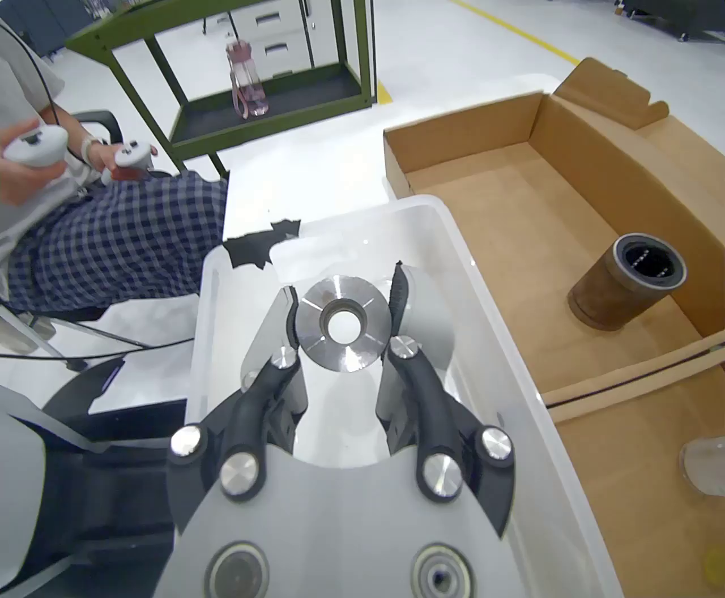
Operator: Pixel (288, 68) and pixel (625, 451): which of them is farther from the lens?
Robot: pixel (288, 68)
Operator: I'd like the distance from the camera to pixel (507, 28). In feet, please.
Robot: 7.3
Operator: From this vantage point, how far off is the dark cylindrical bushing at pixel (626, 280) (feet)?
Robot: 0.6
Operator: Work out how far pixel (442, 29) is from the camera's viewpoint. In feet, please.
Robot: 7.7
Operator: Nearer to camera: pixel (386, 33), or pixel (518, 182)?
Robot: pixel (518, 182)
Operator: Checking: how far is pixel (534, 33) from my camera right now (feet)?
Robot: 6.9
